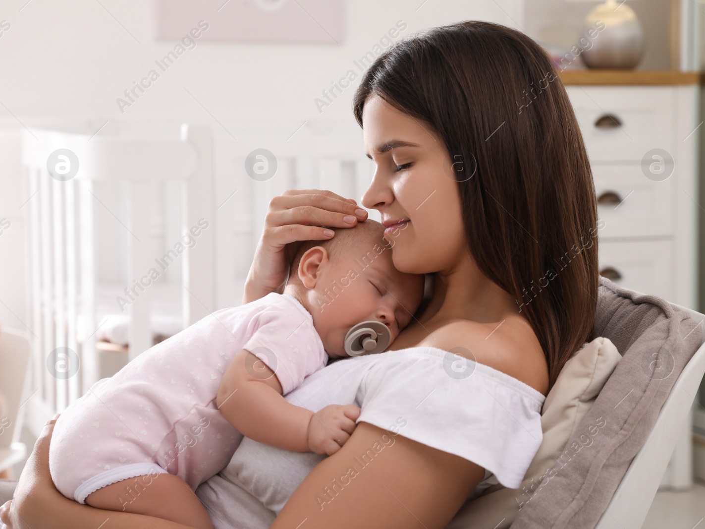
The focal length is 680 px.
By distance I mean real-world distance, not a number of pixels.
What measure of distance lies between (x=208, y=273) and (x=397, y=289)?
0.86 m

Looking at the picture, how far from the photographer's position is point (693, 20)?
2.46 metres

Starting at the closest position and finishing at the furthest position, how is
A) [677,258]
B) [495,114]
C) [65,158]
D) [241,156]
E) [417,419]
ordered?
1. [417,419]
2. [495,114]
3. [65,158]
4. [241,156]
5. [677,258]

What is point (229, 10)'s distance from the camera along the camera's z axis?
265 cm

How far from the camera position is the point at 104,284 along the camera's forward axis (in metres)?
2.67

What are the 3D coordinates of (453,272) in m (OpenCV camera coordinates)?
(0.15, 0.01, 1.01)

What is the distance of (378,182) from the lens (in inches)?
37.4

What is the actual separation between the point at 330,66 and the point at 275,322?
2.09m

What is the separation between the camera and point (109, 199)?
2.65 metres

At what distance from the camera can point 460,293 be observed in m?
1.00

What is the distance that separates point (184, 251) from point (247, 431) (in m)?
1.07

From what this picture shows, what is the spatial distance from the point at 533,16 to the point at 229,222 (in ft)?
5.51

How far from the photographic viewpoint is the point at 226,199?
6.46 feet

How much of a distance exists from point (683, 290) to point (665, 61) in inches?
46.3

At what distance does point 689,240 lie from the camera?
7.90ft

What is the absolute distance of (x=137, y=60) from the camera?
262 cm

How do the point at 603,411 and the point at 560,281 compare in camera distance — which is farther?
the point at 560,281

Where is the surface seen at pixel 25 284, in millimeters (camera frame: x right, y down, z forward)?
(-1261, 78, 2627)

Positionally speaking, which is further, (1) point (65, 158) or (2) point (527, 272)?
(1) point (65, 158)

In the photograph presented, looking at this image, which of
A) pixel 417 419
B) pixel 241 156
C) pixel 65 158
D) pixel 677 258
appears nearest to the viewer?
pixel 417 419

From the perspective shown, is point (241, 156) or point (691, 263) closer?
point (241, 156)

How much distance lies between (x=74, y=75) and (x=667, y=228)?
2.28m

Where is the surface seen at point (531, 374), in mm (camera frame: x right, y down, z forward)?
(222, 136, 838)
